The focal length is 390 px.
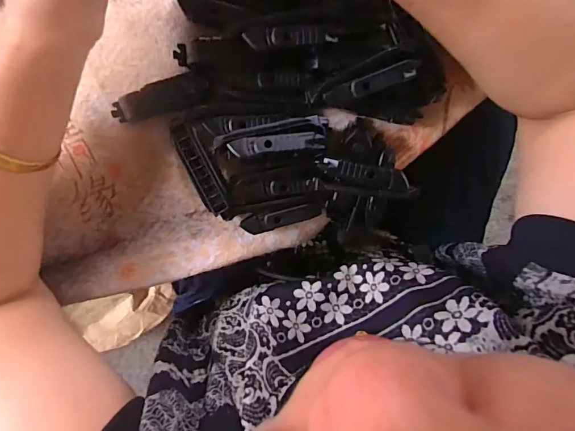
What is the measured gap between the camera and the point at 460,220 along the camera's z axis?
448 mm

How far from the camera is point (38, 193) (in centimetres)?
25.5

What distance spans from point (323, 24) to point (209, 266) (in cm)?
20.3

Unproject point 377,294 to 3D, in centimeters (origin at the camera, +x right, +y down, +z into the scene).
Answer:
(7.2, 6.3, 30.9)

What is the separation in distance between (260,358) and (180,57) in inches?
8.78

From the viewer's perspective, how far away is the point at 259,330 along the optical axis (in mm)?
285

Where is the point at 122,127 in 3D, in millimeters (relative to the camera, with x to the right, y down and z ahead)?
(-127, -68, 298)

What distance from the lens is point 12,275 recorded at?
259 mm

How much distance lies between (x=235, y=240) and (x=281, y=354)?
9.8 centimetres

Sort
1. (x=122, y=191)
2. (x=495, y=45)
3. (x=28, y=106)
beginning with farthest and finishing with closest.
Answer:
1. (x=122, y=191)
2. (x=495, y=45)
3. (x=28, y=106)

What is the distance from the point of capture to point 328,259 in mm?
443

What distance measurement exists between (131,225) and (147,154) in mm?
60

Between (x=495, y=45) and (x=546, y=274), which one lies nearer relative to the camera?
(x=546, y=274)

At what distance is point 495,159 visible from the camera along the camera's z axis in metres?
0.422

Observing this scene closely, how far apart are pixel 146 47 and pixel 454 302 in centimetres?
29.1

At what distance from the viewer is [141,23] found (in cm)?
28.3

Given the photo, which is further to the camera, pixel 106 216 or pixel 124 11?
pixel 106 216

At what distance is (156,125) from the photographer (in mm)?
300

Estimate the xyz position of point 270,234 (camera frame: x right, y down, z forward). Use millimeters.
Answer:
(-14, 16, 323)

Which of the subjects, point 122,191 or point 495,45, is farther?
point 122,191

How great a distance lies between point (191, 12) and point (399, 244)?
0.332m

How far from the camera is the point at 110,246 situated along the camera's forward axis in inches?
12.40

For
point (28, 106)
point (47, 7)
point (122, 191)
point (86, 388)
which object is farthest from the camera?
point (122, 191)
